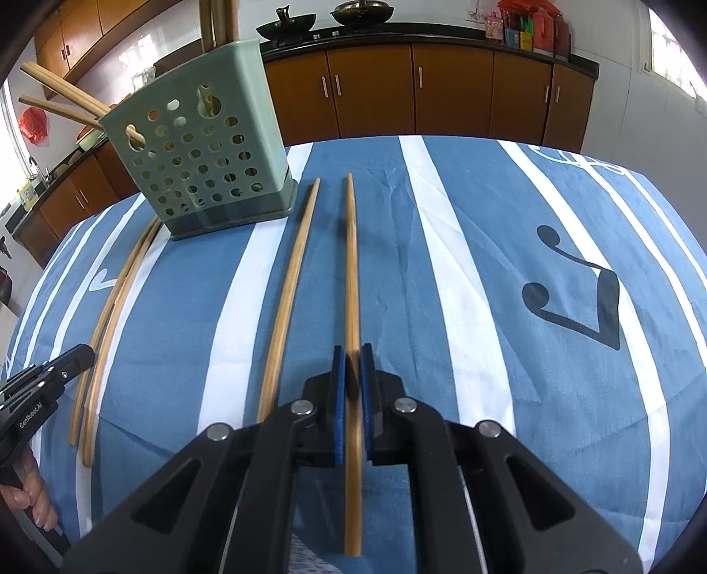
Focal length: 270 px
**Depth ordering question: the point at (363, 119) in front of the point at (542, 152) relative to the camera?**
no

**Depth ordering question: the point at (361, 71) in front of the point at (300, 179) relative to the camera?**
no

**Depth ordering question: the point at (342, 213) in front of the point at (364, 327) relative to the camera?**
no

